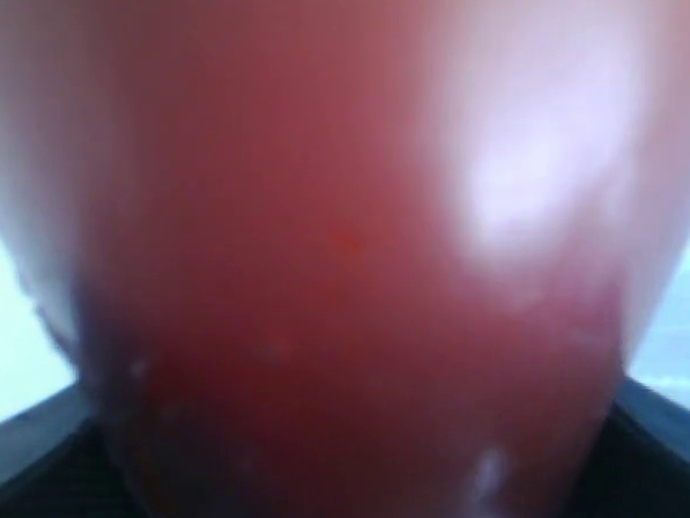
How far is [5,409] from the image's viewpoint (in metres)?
0.36

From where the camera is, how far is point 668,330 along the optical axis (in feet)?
1.34

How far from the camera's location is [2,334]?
1.121ft

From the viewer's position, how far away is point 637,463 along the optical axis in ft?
0.26
